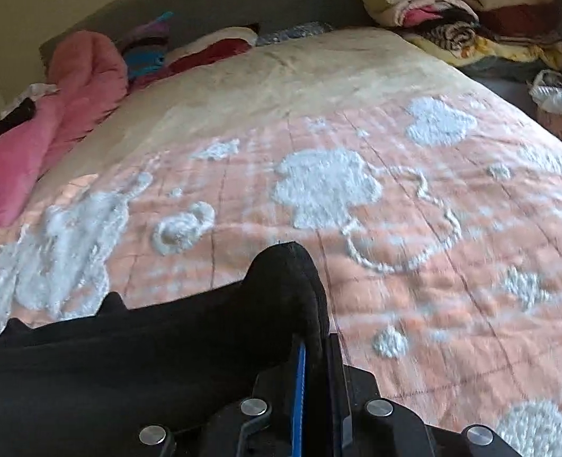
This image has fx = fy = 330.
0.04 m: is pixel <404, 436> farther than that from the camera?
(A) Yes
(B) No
(A) Yes
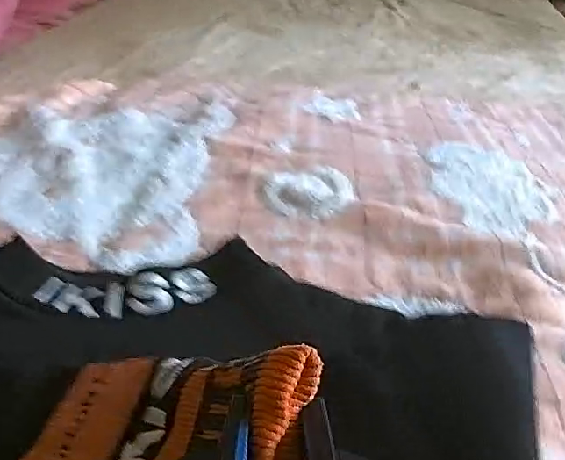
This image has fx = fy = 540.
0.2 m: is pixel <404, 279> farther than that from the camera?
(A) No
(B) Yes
(B) Yes
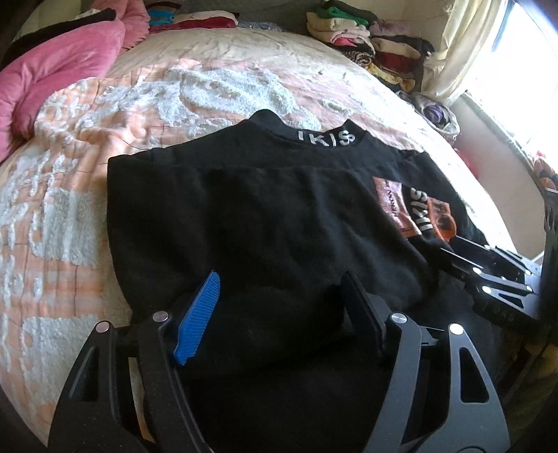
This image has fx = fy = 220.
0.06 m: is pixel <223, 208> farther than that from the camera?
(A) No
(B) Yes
(B) Yes
